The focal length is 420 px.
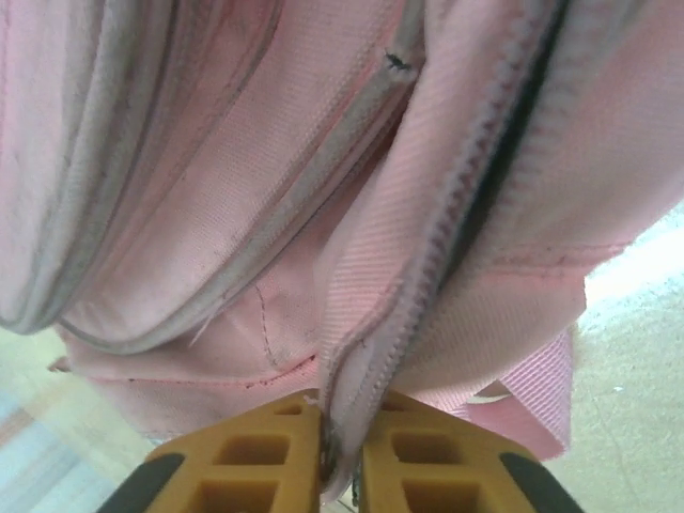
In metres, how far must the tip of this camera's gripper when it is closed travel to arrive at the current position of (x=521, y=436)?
0.074

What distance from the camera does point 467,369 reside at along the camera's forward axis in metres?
0.093

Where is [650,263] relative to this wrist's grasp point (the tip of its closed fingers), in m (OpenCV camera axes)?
(0.078, -0.031, 0.011)

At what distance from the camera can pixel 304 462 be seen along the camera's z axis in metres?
0.061

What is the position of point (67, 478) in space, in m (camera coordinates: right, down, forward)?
(-0.444, 0.366, 0.682)

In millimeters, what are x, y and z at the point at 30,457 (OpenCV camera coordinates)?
(-499, 329, 674)

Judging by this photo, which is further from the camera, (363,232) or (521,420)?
(521,420)

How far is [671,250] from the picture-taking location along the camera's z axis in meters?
0.101

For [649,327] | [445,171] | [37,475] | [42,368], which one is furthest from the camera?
[37,475]

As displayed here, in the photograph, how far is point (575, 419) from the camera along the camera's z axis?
14.4 centimetres

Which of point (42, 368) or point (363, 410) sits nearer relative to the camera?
point (363, 410)

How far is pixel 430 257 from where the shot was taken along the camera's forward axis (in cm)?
6.3

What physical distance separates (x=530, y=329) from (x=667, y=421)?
0.079m

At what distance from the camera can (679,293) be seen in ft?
0.347

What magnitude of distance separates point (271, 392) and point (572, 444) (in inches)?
4.30

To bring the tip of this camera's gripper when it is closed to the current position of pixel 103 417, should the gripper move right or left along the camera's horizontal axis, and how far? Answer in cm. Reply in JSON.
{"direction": "left", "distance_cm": 25.9}

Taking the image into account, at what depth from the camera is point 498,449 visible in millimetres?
64

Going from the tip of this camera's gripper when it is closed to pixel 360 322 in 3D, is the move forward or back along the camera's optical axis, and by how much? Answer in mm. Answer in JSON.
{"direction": "back", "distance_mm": 25}

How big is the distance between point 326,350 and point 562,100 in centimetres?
5.3

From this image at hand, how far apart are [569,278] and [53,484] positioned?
2.805 feet

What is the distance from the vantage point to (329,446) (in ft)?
0.253

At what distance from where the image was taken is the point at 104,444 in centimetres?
53.1

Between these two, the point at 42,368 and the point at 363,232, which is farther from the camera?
the point at 42,368

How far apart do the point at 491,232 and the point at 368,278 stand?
0.071ft

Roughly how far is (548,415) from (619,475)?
0.058 meters

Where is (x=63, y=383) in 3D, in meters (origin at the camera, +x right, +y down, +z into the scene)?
(-0.305, 0.143, 0.461)

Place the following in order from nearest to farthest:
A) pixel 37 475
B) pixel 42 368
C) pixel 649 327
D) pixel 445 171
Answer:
pixel 445 171
pixel 649 327
pixel 42 368
pixel 37 475
